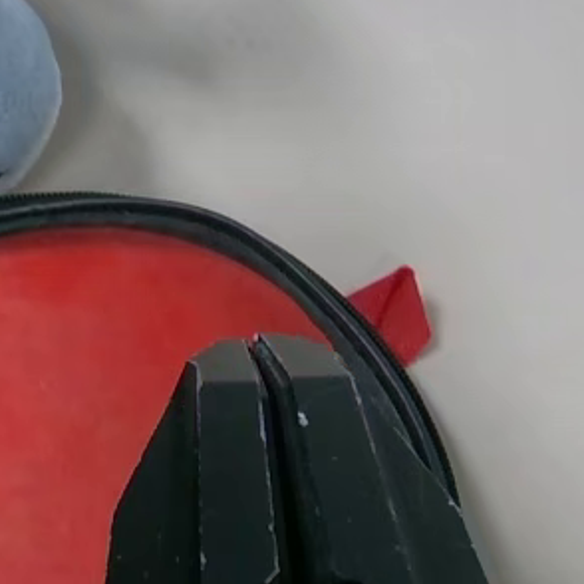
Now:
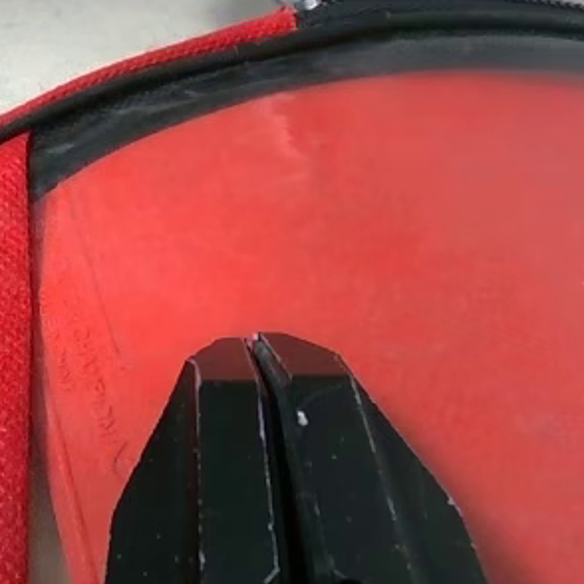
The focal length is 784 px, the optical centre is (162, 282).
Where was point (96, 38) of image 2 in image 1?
out of view
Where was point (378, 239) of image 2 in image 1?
out of view
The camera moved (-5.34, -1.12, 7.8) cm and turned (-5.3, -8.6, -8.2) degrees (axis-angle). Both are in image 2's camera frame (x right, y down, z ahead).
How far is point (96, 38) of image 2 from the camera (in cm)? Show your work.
In image 1: out of view, so can't triangulate
Depth by eye ≈ 18.4 cm
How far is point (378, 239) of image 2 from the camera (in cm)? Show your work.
In image 1: out of view, so can't triangulate
Depth by eye ≈ 11.9 cm
